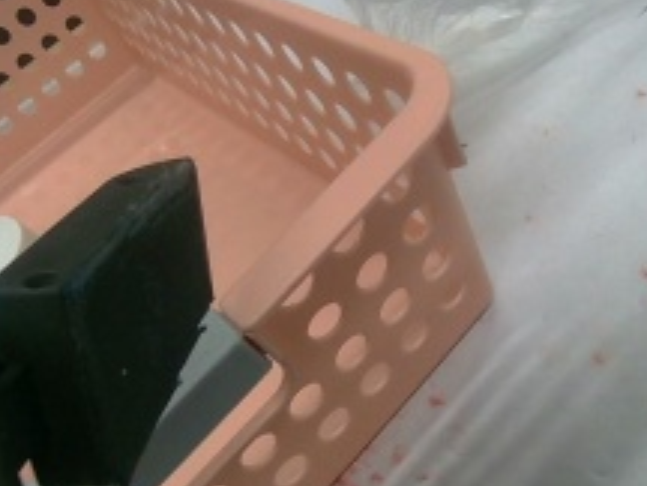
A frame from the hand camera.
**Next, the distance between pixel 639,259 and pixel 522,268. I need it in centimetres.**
3.3 centimeters

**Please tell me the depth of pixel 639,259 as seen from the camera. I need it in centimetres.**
17.4 centimeters

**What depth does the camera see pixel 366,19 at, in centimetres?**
30.8 centimeters

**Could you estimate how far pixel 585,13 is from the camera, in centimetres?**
24.3 centimeters

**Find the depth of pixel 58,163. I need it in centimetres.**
34.3 centimeters

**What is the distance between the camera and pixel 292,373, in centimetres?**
13.8 centimeters

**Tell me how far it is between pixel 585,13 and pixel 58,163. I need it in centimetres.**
25.9 centimeters

